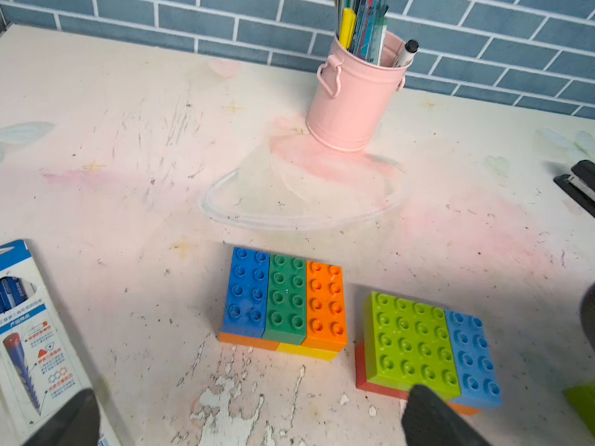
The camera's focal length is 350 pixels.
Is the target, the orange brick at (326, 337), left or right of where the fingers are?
right
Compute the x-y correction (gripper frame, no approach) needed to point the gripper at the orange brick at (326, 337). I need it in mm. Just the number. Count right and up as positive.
(57, -122)
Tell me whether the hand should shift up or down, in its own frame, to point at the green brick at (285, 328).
down
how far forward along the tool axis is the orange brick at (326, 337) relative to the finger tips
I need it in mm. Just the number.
128
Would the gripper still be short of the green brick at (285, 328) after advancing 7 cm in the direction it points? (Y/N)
Y
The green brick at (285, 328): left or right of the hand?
right
